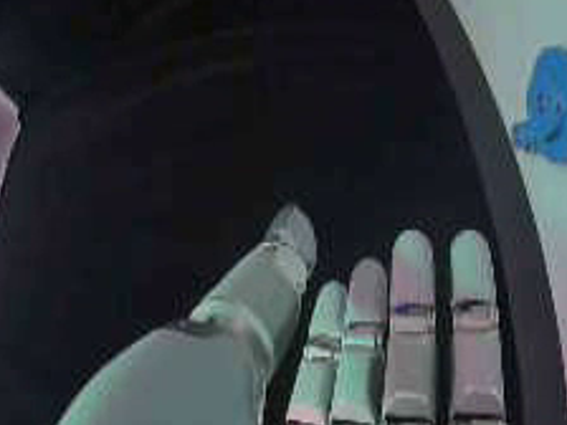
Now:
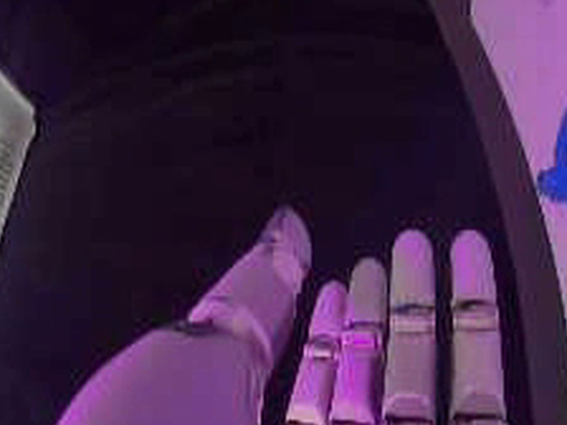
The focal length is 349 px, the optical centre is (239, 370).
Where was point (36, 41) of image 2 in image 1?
[19, 40]
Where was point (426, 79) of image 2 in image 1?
[407, 61]
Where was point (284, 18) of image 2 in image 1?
[266, 7]
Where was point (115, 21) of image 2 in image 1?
[97, 17]
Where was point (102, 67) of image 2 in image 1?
[85, 63]
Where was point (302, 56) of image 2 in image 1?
[284, 44]
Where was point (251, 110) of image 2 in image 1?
[235, 98]
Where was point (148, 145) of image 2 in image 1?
[132, 138]
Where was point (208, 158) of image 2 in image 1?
[193, 147]
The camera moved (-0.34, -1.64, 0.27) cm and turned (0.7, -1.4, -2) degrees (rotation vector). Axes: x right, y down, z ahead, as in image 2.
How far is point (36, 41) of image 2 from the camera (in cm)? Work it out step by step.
Same point in image 1: (19, 40)
Lens distortion: too large to triangulate
Estimated depth ≈ 98.9 cm
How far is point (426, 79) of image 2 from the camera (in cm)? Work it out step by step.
Same point in image 1: (407, 61)
Lens distortion: too large to triangulate
Estimated depth ≈ 61.6 cm
